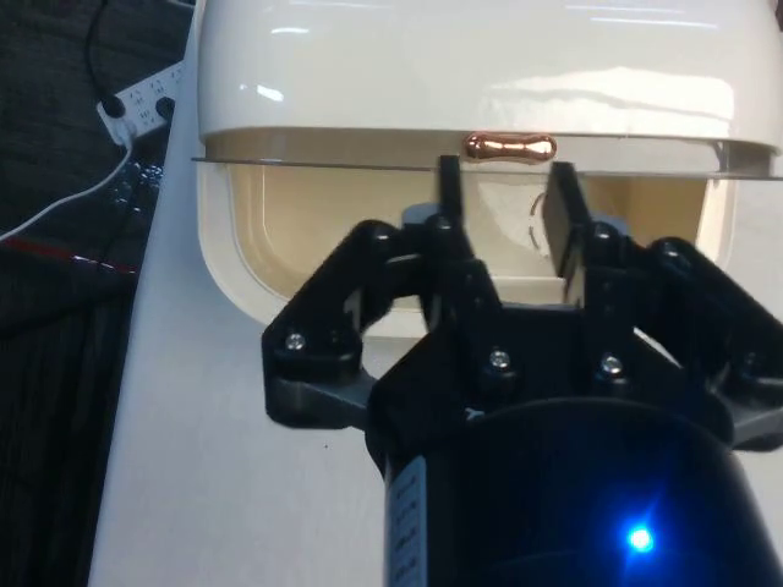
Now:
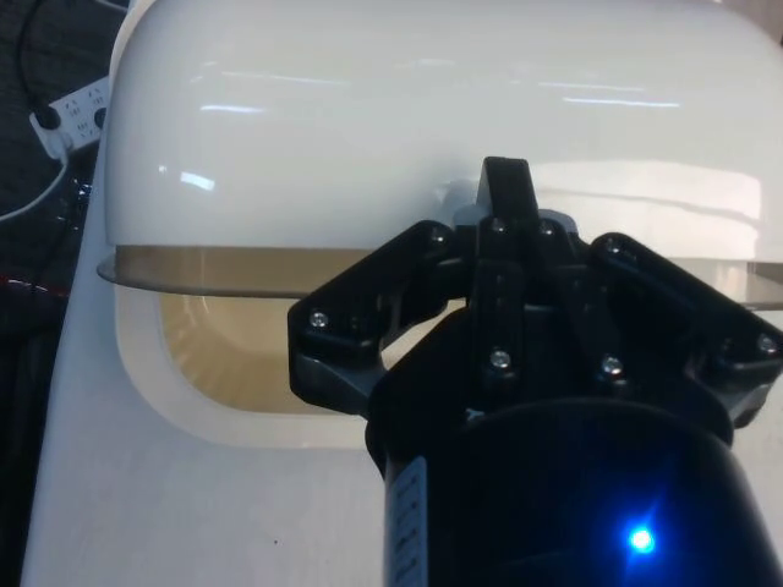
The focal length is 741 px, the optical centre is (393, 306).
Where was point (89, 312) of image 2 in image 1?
[168, 241]
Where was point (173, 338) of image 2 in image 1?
[244, 242]
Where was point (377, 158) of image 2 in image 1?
[415, 55]
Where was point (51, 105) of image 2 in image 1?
[117, 95]
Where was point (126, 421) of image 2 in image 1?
[198, 336]
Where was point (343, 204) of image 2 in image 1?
[388, 92]
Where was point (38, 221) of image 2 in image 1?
[104, 203]
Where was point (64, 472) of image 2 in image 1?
[145, 381]
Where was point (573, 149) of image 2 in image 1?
[571, 47]
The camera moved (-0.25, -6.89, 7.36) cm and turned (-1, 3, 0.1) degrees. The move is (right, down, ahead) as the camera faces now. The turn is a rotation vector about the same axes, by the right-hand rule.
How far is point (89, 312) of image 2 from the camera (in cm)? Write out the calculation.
Match in image 1: (168, 241)
Lens distortion: small
Without the rotation = (168, 241) rotated by (1, -3, -0.1) degrees = (124, 227)
Shift in y = 227 − 312 = -85 px
Pixels from centre = 227 − 306 = -79 px
Depth = (focal length × move down − pixels from centre × move ahead) ÷ shift = (741 × (-6.89) − (-79) × 7.36) ÷ (-85) = (-5105.49 − (-581.44)) ÷ (-85) = -4524.05 ÷ (-85) = 53.2 cm
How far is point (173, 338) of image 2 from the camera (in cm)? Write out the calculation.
Match in image 1: (244, 242)
Lens distortion: small
Without the rotation = (244, 242) rotated by (1, -3, -0.1) degrees = (203, 228)
Shift in y = 228 − 338 = -110 px
Pixels from centre = 228 − 306 = -78 px
Depth = (focal length × move down − pixels from centre × move ahead) ÷ shift = (741 × (-6.89) − (-78) × 7.36) ÷ (-110) = (-5105.49 − (-574.08)) ÷ (-110) = -4531.41 ÷ (-110) = 41.2 cm
